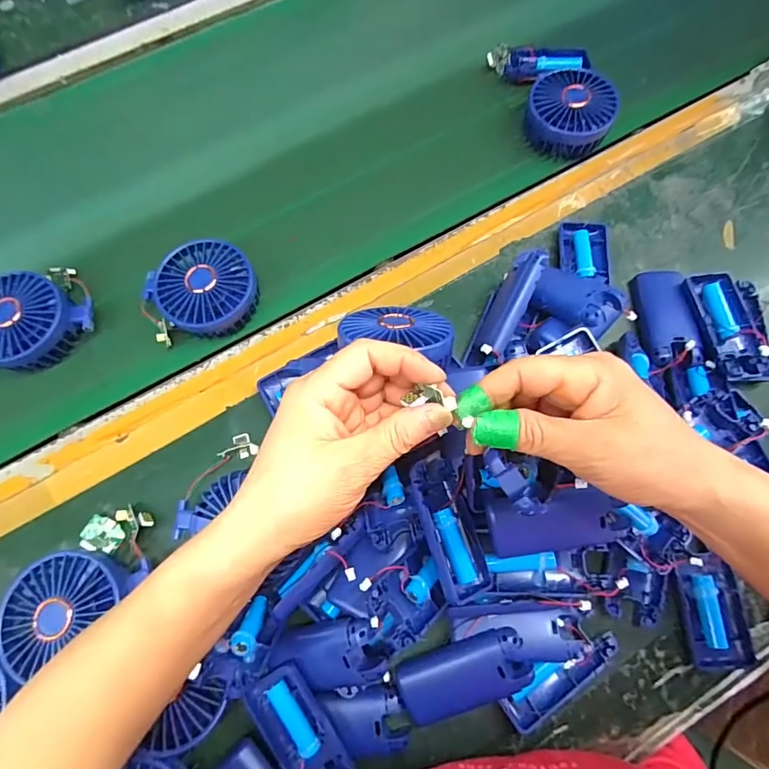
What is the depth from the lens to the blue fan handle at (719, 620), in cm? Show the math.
Edges: (698, 557), (726, 669)
Real size across the line of sight ≈ 8.9 cm
Size in pixels = √((726 - 698)² + (669 - 557)²) = 115 px
Focal length ≈ 470 px
Depth = focal length × real size / size in pixels = 470 × 8.9 / 115 = 36.4 cm
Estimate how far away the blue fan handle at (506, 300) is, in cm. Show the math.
Edges: (534, 250), (481, 363)
Real size across the line of sight ≈ 10.4 cm
Size in pixels = √((534 - 481)² + (363 - 250)²) = 125 px
Depth = focal length × real size / size in pixels = 470 × 10.4 / 125 = 39.1 cm
